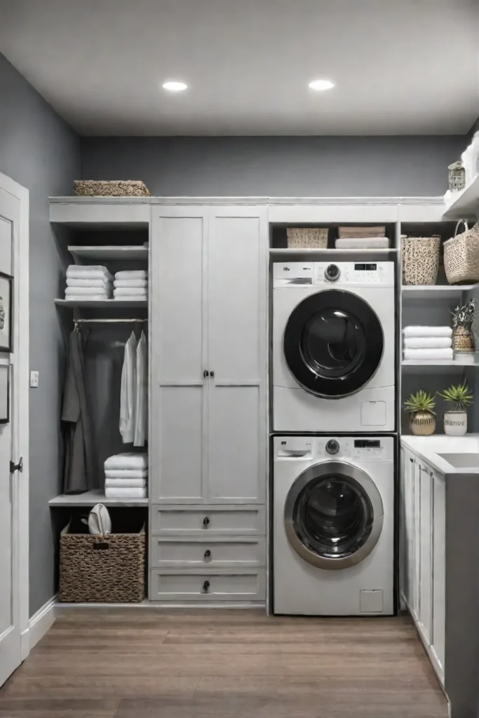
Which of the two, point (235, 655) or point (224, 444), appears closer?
point (235, 655)

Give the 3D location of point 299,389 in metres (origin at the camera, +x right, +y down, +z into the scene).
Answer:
(0.33, 0.17, 3.67)

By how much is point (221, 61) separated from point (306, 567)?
2593 millimetres

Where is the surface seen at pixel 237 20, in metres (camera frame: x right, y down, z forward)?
(-0.01, -1.40, 2.79)

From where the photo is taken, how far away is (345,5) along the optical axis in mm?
2652

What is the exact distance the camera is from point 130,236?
13.8ft

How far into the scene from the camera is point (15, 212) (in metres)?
3.08

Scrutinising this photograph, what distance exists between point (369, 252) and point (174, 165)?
4.52ft

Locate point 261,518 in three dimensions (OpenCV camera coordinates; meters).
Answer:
(0.12, 0.88, 3.74)

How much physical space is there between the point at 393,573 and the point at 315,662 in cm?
78

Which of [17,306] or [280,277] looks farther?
[280,277]

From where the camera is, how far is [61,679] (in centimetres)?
291

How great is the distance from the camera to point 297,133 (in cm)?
418

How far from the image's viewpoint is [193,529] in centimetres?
376

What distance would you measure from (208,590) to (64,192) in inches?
94.9

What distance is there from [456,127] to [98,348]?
2553mm

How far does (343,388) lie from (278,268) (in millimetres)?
740

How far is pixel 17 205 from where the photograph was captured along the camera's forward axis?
10.2 feet

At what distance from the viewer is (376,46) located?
3006 millimetres

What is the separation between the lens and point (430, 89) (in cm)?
347

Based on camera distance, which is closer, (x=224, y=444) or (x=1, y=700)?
(x=1, y=700)
